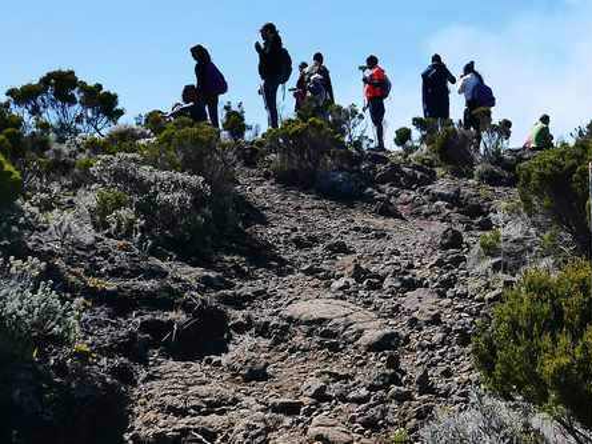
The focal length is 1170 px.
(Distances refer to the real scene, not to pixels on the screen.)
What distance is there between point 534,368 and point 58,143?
369 inches

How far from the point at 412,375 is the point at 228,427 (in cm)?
111

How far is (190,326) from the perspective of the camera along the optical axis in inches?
308

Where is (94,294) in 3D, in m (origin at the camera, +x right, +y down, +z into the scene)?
(-1.33, 0.48, 7.98)

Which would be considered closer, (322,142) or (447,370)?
(447,370)

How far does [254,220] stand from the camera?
1114 centimetres

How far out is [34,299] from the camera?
260 inches

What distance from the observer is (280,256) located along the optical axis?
990cm

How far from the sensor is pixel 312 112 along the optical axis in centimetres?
1562

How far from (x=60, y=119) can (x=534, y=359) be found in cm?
1424

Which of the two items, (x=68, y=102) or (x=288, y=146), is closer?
(x=288, y=146)

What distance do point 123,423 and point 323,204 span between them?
5887 millimetres

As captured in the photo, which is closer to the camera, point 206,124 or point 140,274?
point 140,274

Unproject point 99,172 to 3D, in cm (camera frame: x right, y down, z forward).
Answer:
(-174, -44, 1072)

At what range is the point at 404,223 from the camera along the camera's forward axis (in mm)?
11251

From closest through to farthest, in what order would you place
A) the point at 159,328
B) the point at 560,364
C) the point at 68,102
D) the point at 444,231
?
the point at 560,364, the point at 159,328, the point at 444,231, the point at 68,102

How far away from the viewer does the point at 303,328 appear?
7771mm

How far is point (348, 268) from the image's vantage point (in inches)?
368

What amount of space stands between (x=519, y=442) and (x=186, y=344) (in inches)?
123

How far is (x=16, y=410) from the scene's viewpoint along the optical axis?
6190mm

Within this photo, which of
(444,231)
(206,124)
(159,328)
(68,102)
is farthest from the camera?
(68,102)

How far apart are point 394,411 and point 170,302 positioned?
2370 millimetres

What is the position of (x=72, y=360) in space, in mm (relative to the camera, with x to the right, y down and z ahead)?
(-1245, 779, 6755)
